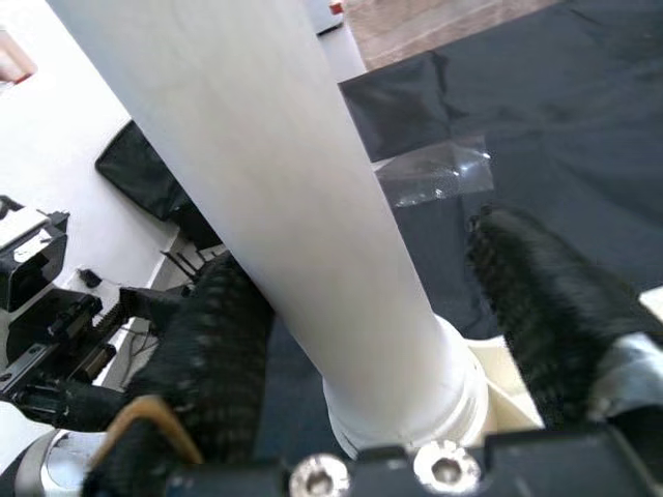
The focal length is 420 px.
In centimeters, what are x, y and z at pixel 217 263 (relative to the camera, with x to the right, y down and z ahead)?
(-2.4, 0.4, 8.6)

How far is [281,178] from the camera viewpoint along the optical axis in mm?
67

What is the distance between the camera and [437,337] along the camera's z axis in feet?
0.32

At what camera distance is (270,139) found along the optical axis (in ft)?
0.21

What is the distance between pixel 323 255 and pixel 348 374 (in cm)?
3.3

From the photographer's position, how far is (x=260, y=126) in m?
0.06

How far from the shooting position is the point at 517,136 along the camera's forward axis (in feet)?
1.17

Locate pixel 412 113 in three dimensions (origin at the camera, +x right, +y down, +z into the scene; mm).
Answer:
(85, -140, 450)

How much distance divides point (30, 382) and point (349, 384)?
19.8 centimetres

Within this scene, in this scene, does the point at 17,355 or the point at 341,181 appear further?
the point at 17,355

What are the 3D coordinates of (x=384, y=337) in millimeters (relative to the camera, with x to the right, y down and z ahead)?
(11, 19, 87)

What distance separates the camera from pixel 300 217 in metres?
0.07

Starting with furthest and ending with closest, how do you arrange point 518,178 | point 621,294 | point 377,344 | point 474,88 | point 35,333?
point 474,88, point 518,178, point 35,333, point 377,344, point 621,294

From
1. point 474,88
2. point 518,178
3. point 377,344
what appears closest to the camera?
point 377,344

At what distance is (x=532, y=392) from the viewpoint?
7.1cm

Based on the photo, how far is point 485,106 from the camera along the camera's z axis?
0.42 meters

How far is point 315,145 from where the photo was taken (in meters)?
0.07

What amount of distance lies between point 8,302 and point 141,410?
186 millimetres

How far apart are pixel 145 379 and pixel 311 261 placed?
1.37 inches

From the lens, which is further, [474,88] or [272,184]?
[474,88]

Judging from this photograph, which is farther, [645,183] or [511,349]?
[645,183]

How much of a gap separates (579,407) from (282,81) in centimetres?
6.9

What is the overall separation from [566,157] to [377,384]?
0.29 m
